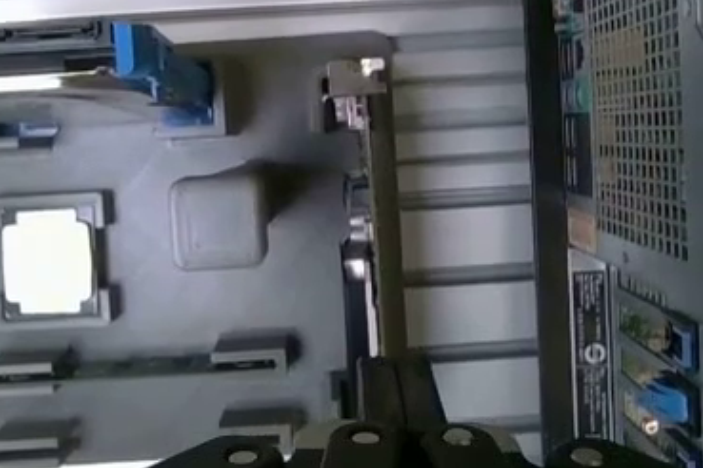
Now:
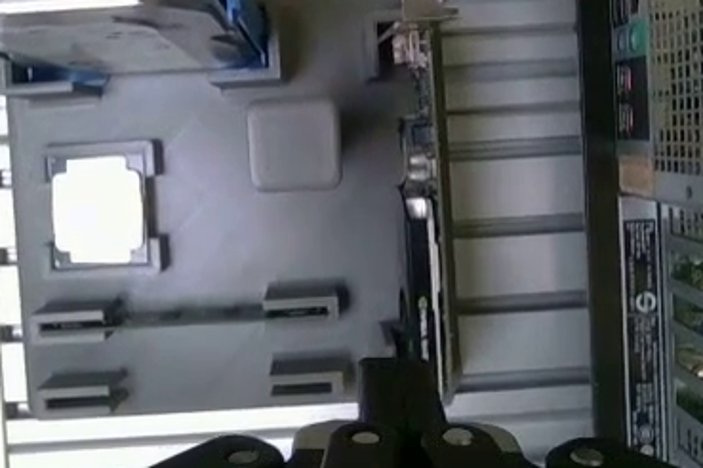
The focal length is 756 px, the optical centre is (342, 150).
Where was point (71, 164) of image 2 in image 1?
[21, 216]
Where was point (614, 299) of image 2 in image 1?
[563, 350]
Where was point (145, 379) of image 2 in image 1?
[96, 428]
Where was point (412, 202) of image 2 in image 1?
[351, 263]
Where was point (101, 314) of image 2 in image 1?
[50, 366]
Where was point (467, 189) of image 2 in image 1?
[418, 238]
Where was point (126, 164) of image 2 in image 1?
[76, 216]
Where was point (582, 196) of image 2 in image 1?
[531, 247]
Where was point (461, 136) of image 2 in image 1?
[412, 185]
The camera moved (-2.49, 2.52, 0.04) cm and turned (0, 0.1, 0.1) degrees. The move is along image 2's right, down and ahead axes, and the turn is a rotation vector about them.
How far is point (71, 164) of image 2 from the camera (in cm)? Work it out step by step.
Match in image 1: (21, 216)
Lens distortion: small
Without the rotation = (21, 216) rotated by (0, -0.1, -0.1) degrees = (20, 217)
Shift in y = 217 - 164 = 53 px
Pixels from centre = 217 - 150 = 67 px
Depth = (focal length · move down - pixels from centre · move ahead) / shift = (756 · 2.52 - 67 · 0.04) / 53 = (1905.12 - 2.68) / 53 = 1902.44 / 53 = 35.9 cm
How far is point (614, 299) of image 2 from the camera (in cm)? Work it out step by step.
Match in image 1: (563, 350)
Lens distortion: small
Without the rotation = (563, 350) rotated by (0, -0.1, -0.1) degrees = (562, 350)
Shift in x = 562 - 614 = -52 px
Pixels from centre = 562 - 342 = 220 px
Depth = (focal length · move right - pixels from centre · move ahead) / shift = (756 · (-2.49) - 220 · 0.04) / (-52) = (-1882.44 - 8.8) / (-52) = -1891.24 / (-52) = 36.4 cm
